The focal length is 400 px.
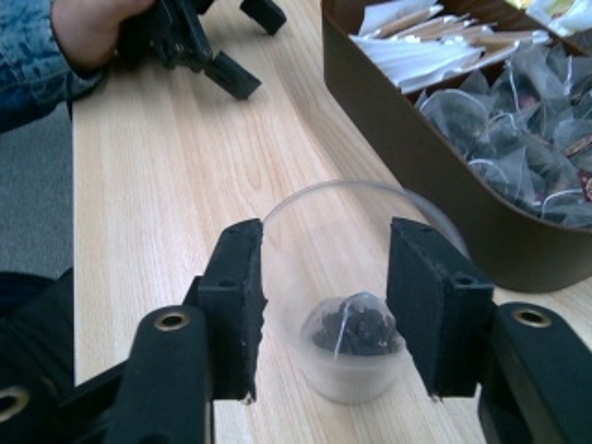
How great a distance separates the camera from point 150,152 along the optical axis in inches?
11.91

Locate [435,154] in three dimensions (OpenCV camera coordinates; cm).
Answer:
(7.3, -3.5, 21.1)

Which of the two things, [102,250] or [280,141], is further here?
[280,141]

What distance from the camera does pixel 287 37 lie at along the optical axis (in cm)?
37.4

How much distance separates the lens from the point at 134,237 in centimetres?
25.9

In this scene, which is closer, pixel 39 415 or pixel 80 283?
pixel 39 415

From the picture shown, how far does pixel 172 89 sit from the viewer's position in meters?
0.343

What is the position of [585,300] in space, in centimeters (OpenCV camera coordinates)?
(15.3, 4.2, 21.2)

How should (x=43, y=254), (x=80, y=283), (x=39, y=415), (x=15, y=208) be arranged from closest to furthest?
1. (x=39, y=415)
2. (x=80, y=283)
3. (x=43, y=254)
4. (x=15, y=208)

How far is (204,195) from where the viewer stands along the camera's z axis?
0.898 ft

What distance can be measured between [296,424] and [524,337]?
153 millimetres

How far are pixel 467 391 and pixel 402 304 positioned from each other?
0.023 meters

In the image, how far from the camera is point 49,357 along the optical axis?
0.290 metres

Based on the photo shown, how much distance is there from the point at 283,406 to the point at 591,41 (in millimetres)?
302

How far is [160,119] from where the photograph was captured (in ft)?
1.059

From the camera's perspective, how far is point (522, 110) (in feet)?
0.786

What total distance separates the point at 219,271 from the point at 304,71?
0.989ft
